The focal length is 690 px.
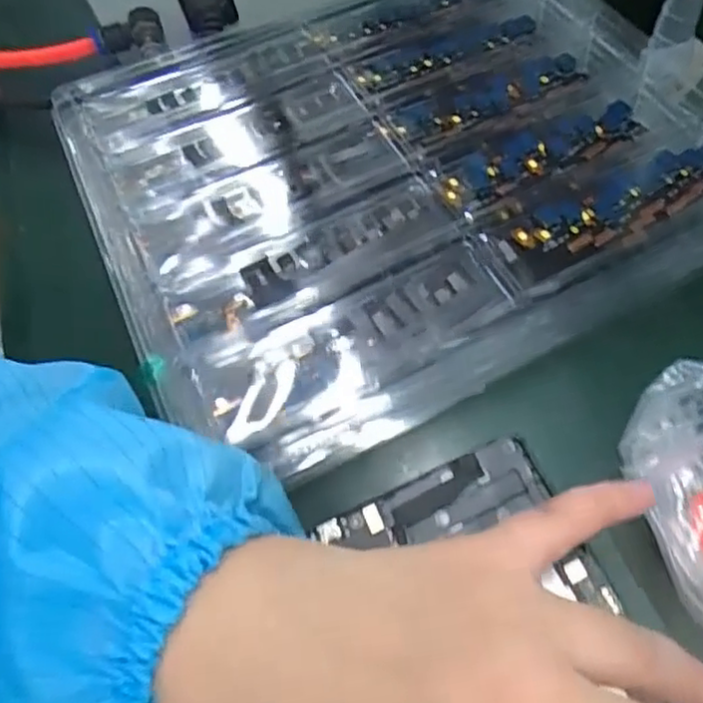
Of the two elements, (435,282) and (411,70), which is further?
(411,70)

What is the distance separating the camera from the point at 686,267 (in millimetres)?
291

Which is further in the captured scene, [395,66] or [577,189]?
[395,66]

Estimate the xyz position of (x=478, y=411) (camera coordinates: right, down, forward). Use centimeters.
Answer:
(5.4, 2.4, 29.1)

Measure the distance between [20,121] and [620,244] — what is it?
0.342 meters

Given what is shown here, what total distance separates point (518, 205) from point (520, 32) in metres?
0.120

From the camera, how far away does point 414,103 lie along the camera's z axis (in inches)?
12.74

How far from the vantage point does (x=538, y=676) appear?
17.0cm

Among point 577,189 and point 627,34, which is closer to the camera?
point 577,189

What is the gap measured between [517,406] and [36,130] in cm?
31.5

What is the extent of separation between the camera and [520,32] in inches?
13.57

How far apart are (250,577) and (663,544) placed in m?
0.125

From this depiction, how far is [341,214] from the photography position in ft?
0.960

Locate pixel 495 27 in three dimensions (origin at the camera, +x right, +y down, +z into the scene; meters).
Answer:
(0.077, -0.174, 0.347)

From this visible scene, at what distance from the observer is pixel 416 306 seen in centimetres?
27.5

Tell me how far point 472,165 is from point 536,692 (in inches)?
8.40

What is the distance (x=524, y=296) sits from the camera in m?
0.274

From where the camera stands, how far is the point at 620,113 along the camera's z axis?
31.0cm

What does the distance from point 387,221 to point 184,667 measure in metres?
0.181

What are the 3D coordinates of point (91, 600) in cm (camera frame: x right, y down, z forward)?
(-6.4, 6.1, 18.4)

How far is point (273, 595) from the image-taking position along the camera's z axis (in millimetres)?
190
